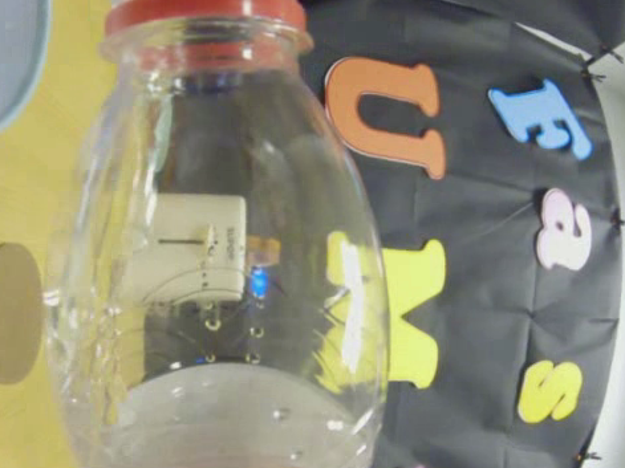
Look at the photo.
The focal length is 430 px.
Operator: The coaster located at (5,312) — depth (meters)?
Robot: 0.235 m
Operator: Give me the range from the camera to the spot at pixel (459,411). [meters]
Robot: 0.939 m
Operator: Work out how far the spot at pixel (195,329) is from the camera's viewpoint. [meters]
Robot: 0.060 m
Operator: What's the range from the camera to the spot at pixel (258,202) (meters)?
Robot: 0.064 m
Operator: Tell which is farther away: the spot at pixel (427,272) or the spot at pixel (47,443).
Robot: The spot at pixel (427,272)
